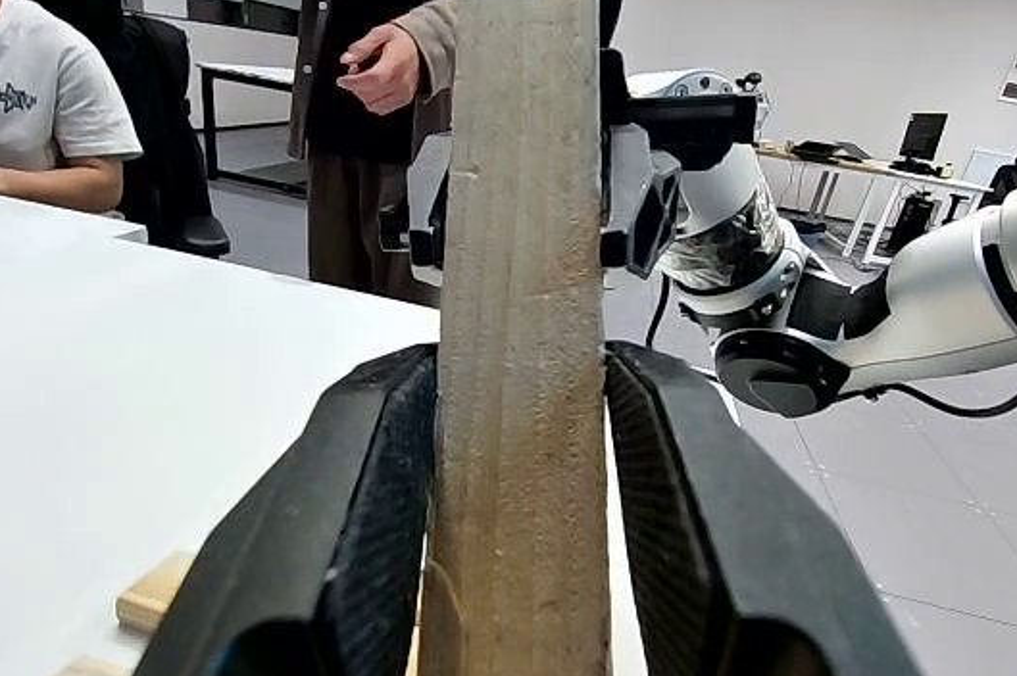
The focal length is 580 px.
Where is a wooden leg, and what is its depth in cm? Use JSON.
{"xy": [514, 651], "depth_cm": 8.3}
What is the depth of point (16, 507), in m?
0.33
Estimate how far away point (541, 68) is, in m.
0.11
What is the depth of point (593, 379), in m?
0.09
